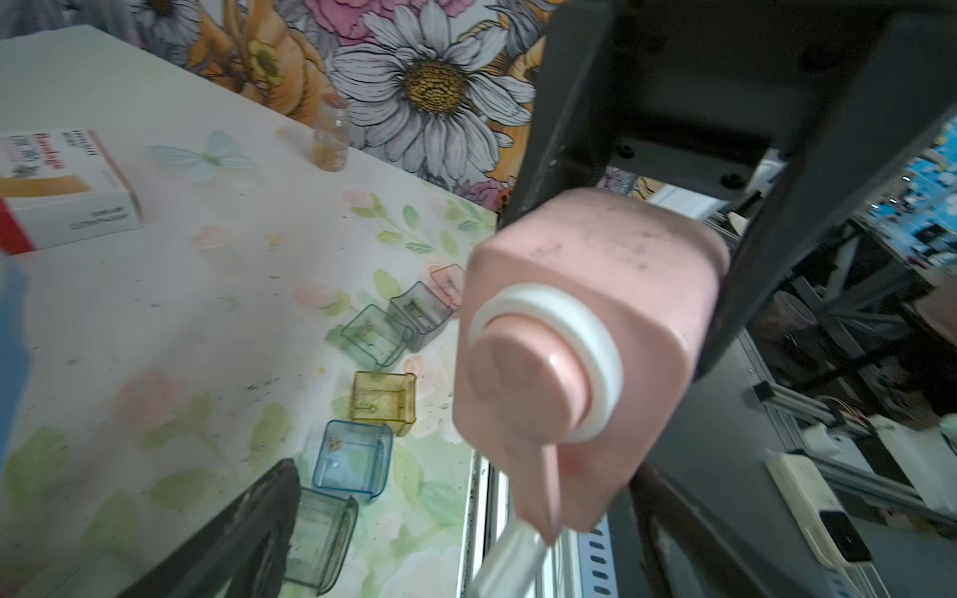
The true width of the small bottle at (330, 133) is 5.0 centimeters.
